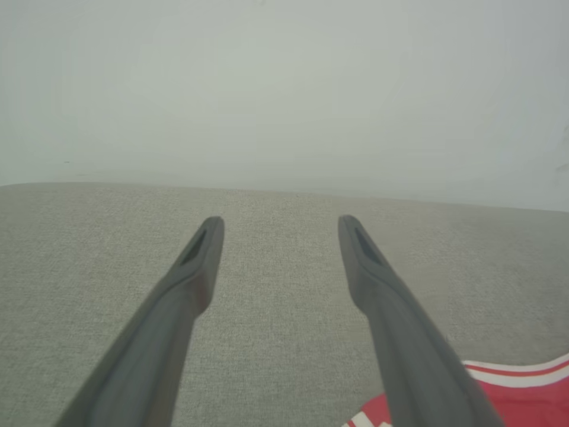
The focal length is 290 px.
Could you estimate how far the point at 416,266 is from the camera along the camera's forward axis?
320 mm

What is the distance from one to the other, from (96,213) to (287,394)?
30.6 cm

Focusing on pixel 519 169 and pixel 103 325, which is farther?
pixel 519 169

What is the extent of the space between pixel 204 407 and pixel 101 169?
0.585 m

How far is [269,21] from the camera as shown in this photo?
0.476m

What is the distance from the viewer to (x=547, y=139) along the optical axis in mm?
622

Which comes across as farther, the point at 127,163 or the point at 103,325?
the point at 127,163

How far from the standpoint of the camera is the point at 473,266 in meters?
0.330

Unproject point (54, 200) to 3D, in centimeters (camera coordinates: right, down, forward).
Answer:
(-30.0, -1.7, 37.8)

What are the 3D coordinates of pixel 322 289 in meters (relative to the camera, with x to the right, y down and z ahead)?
(0.036, 0.073, 0.281)

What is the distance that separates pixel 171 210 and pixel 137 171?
308mm

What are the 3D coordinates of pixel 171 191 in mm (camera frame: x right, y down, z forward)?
(-165, -32, 426)

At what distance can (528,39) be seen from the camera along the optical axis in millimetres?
506

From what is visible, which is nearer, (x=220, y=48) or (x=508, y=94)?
(x=220, y=48)

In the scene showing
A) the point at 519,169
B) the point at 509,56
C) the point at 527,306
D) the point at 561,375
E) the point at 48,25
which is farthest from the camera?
the point at 519,169

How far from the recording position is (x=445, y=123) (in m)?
0.590

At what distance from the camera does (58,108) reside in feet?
1.776

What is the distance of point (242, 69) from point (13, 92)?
428 mm

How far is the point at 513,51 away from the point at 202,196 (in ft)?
2.081

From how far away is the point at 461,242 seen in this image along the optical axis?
0.370 m

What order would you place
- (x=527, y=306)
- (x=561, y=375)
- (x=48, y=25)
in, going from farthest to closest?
(x=48, y=25), (x=527, y=306), (x=561, y=375)

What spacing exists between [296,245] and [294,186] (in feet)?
1.099

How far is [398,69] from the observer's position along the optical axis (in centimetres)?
52.8
